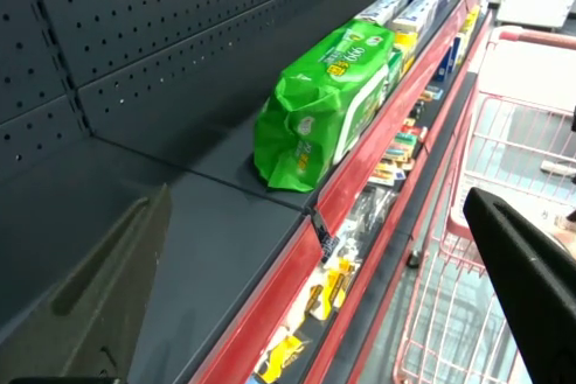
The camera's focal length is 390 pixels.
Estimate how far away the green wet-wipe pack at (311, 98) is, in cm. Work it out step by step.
Physical size ~ 6.5 cm
Edges: (279, 80), (345, 117)
Size in pixels = sqrt((345 - 279)**2 + (117 - 80)**2) = 76 px
Distance = focal length * physical size / size in pixels = 390 * 6.5 / 76 = 33.4 cm
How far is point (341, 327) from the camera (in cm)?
77.1
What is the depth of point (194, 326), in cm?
27.9
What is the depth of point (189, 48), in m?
0.606
